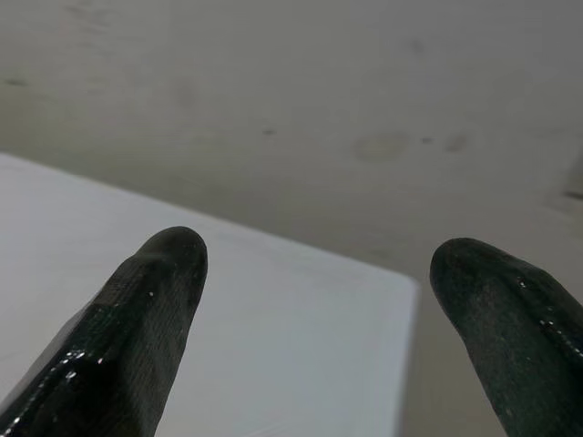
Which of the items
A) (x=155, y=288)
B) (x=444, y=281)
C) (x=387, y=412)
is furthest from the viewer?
(x=387, y=412)

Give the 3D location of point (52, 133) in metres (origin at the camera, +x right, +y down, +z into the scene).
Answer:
(-0.582, -0.199, 0.885)

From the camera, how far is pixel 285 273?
16.10 inches

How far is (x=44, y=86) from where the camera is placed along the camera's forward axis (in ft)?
2.855

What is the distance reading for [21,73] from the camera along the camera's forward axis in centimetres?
87.5

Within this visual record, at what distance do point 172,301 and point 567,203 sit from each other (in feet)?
1.756

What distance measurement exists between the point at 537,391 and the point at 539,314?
0.013 meters

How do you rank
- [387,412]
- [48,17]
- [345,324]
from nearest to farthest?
[387,412]
[345,324]
[48,17]

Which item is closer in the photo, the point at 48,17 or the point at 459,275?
the point at 459,275

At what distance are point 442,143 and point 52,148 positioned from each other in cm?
88.0

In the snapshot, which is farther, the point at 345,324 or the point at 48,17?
the point at 48,17

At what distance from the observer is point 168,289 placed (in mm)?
74

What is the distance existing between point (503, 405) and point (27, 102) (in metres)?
1.103

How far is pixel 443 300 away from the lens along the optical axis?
0.321 ft

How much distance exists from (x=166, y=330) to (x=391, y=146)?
1.587 ft

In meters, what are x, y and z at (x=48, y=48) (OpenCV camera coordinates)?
(-0.568, -0.387, 0.852)

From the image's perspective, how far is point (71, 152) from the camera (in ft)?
2.904

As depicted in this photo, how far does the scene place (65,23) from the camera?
83.2cm

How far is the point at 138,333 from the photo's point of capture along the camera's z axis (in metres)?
0.062

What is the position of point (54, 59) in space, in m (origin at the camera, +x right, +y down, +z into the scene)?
(-0.557, -0.363, 0.854)

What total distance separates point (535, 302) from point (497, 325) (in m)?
0.010

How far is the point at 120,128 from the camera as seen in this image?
84.8 cm
